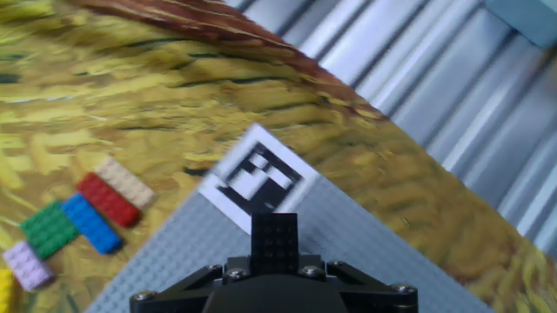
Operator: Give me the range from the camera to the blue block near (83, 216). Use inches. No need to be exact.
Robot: Its depth is about 11 in.
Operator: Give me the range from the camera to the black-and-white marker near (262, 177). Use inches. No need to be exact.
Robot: Its depth is about 12 in.
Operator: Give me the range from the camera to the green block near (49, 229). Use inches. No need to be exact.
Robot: Its depth is about 11 in.
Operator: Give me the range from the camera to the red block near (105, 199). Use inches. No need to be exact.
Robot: Its depth is about 11 in.
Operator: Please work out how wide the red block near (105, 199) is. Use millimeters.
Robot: I'd put it at 16 mm.
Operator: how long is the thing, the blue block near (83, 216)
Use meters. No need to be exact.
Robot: Approximately 0.05 m.
